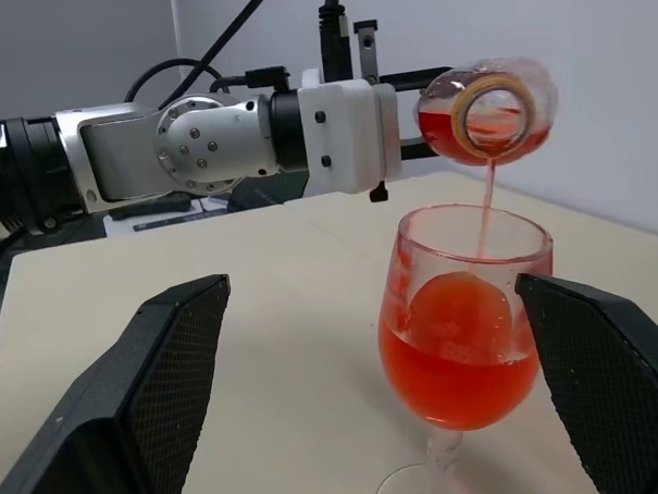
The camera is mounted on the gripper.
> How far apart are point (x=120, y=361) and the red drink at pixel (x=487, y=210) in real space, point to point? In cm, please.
The actual distance between point (x=120, y=361) and the red drink at pixel (x=487, y=210) is close to 17.5 centimetres.
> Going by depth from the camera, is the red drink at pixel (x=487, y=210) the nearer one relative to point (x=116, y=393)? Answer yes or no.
no
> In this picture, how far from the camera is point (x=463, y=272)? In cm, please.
Along the camera's viewing axis, point (x=463, y=272) is 16.7 centimetres out.
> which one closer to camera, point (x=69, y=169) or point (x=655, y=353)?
Of the two, point (x=69, y=169) and point (x=655, y=353), the one nearest the camera is point (x=655, y=353).
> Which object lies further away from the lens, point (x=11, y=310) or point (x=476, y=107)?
Depth comparison of point (x=11, y=310) and point (x=476, y=107): the farther is point (x=11, y=310).
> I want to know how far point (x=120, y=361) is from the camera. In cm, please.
From where the picture was taken, point (x=120, y=361) is about 6.3 centimetres away.
